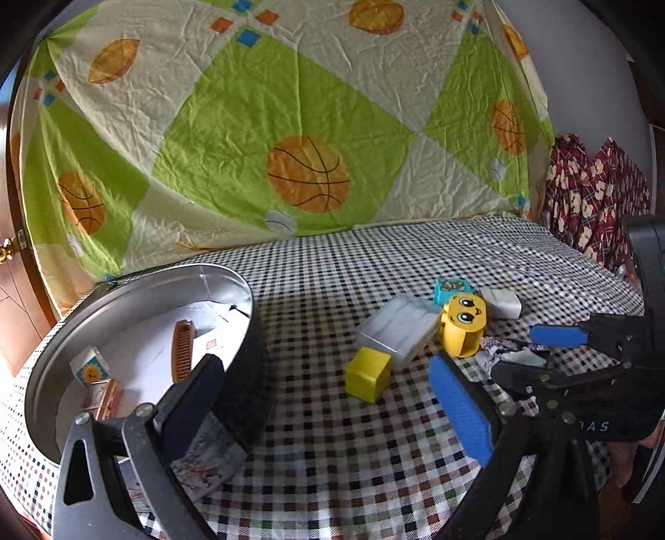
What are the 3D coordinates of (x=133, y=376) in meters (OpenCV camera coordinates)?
(-0.197, 0.095, 0.193)

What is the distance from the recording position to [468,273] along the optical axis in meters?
0.328

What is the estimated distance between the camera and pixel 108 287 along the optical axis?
408 mm

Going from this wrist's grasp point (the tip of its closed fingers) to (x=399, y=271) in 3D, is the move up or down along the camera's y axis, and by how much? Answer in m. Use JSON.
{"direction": "up", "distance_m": 0.052}

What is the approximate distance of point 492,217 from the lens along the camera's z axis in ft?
1.724

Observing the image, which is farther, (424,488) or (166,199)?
(166,199)

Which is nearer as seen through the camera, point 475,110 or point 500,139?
point 475,110

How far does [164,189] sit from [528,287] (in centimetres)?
65.2

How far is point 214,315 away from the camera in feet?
0.909

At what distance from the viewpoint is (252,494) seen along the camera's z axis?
11.2 centimetres

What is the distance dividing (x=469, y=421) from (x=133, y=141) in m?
0.593

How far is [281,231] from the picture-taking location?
1.684 feet

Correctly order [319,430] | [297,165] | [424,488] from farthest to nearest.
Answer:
1. [297,165]
2. [319,430]
3. [424,488]

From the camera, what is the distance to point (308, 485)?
118 millimetres

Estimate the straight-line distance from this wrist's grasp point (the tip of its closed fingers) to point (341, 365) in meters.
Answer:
0.090

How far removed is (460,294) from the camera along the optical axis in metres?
0.232

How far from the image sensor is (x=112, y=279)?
44.1 cm

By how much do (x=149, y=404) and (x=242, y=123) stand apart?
0.457 metres

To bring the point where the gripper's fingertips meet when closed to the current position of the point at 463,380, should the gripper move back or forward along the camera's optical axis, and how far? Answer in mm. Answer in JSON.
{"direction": "back", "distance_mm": 47}

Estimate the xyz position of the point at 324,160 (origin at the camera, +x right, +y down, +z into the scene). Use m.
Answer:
(-0.001, -0.231, 0.437)

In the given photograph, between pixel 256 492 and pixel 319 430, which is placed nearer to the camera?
pixel 256 492

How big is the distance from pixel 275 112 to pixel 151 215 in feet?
1.044

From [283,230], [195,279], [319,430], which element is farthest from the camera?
[283,230]

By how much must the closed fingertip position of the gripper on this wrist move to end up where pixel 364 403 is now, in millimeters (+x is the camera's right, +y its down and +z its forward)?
(30, 54, 42)

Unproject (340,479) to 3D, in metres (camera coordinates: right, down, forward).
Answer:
(0.009, 0.119, 0.121)

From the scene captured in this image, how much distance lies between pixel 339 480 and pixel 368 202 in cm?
47.9

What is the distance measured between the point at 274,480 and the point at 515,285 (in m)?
0.361
